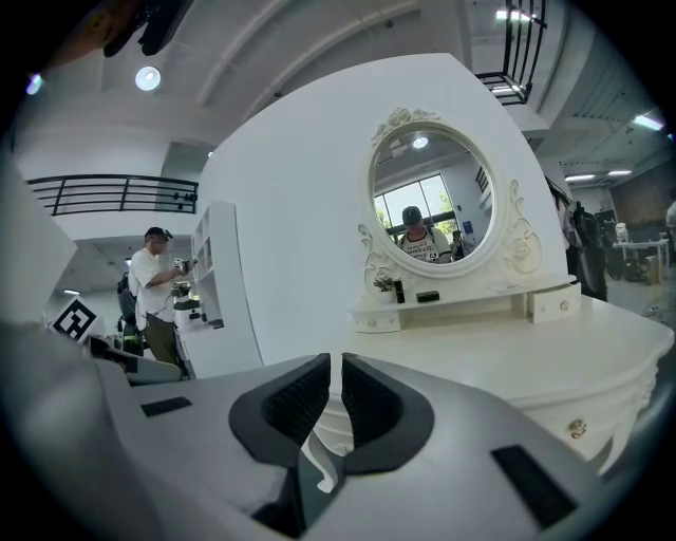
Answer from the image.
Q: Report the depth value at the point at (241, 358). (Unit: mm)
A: 1153mm
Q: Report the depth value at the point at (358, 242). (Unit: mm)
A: 692mm
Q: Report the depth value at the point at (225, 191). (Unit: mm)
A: 1516mm
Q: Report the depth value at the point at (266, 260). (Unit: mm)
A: 1081mm
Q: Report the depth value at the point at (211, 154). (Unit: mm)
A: 1998mm
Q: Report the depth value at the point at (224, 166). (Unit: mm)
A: 1572mm
